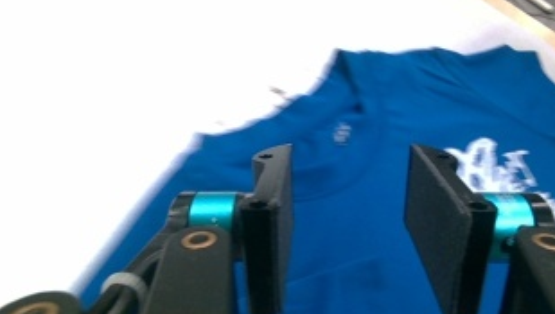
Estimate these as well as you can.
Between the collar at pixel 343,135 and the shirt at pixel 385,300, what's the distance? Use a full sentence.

In the real scene, the collar at pixel 343,135 and the shirt at pixel 385,300 are separated by 9.6 cm, point to point.

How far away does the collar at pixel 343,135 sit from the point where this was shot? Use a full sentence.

The estimated depth of the collar at pixel 343,135 from the camera is 22.4 cm.

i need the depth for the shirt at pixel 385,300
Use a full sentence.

The camera is separated from the shirt at pixel 385,300 by 16.5 cm.

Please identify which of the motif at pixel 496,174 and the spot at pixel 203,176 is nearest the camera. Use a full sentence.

Between the spot at pixel 203,176 and the motif at pixel 496,174, the nearer to the camera turns out to be the spot at pixel 203,176.

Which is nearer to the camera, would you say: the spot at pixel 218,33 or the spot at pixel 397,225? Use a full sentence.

Comparing the spot at pixel 218,33 with the spot at pixel 397,225, the nearer to the camera is the spot at pixel 397,225.

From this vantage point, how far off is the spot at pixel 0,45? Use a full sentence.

From the viewpoint of this photo, the spot at pixel 0,45 is 21.7 cm away.

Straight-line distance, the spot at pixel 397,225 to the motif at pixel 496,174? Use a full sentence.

The estimated distance from the motif at pixel 496,174 to the spot at pixel 397,225 is 9.3 cm.

